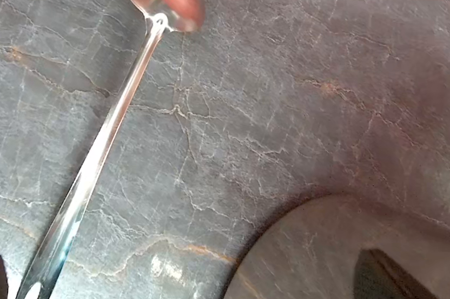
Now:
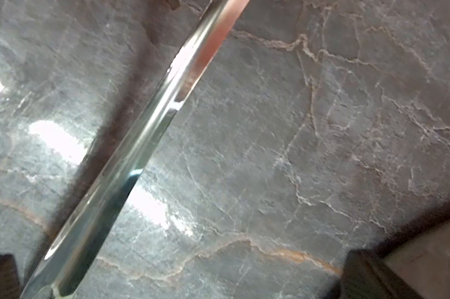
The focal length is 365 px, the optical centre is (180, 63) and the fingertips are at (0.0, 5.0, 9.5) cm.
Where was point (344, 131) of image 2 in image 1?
[211, 159]
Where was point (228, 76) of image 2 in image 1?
[139, 131]
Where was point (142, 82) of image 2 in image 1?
[92, 139]
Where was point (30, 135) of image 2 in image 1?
[29, 176]
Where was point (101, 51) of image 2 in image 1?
[69, 122]
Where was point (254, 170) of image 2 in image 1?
[162, 188]
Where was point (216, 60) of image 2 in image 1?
[130, 123]
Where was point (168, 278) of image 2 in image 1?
[116, 274]
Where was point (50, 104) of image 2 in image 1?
[41, 156]
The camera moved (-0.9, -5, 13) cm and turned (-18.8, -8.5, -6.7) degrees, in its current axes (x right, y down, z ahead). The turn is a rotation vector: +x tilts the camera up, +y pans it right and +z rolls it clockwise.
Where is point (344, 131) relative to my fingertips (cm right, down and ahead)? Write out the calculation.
In image 1: (211, 159)
Lens distortion: small
Corrected for the turn = (211, 159) rotated by (18.8, 8.5, 6.7) degrees = (261, 44)
Disparity in y = 44 - 131 = -87 px
Pixels from centre = 44 - 63 = -19 px
Depth = (focal length * move down - pixels from centre * move ahead) / disparity = (365 * (-5) - (-19) * 13) / (-87) = (-1825 - (-247)) / (-87) = -1578 / (-87) = 18.1 cm
Right of the camera: about 8.1 cm
Down from the camera: about 3.2 cm
Offset = (right, down, depth) - fingertips = (8.1, 3.2, 18.1) - (0.0, 5.0, 9.5) = (8.1, -1.8, 8.6) cm
Would the fingertips close on that exact spot? no
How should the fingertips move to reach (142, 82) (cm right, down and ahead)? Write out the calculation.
In image 1: (92, 139)
Lens distortion: small, but non-square pixels can throw off triangulation
Estimated depth: about 14.4 cm
Right of the camera = (x - centre x) * depth / focal length = (142 - 180) * 14.4 / 365 = -1.5 cm
Down from the camera = (y - centre y) * depth / focal length = (82 - 63) * 14.4 / 365 = 0.7 cm
Offset = (right, down, depth) - fingertips = (-1.5, 0.7, 14.4) - (0.0, 5.0, 9.5) = (-1.5, -4.3, 4.9) cm
Would the fingertips close on that exact spot? no
